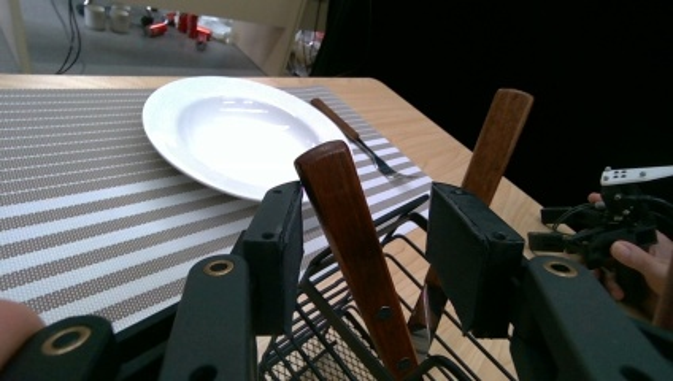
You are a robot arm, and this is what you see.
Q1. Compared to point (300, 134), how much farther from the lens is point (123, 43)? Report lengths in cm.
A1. 134.4

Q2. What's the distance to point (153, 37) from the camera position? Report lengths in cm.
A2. 193.8

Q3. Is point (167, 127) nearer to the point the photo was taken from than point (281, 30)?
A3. Yes.

